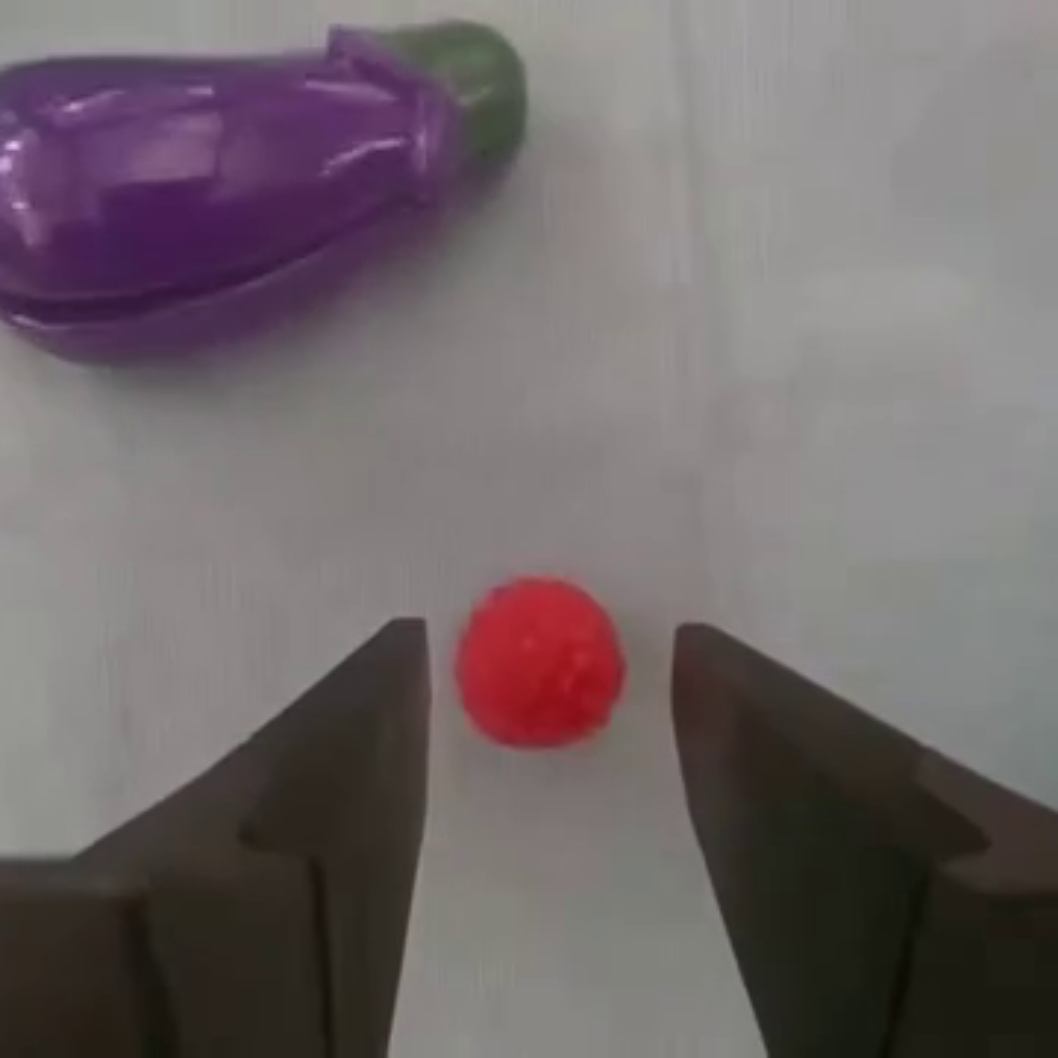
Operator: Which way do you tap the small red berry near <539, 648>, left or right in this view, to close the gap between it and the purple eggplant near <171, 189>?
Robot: left
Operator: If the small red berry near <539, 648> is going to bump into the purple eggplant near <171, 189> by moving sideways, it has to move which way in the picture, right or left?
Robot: left
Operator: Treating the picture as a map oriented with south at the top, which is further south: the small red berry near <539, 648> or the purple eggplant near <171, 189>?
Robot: the purple eggplant
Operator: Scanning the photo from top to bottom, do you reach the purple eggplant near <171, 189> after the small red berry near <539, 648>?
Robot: no
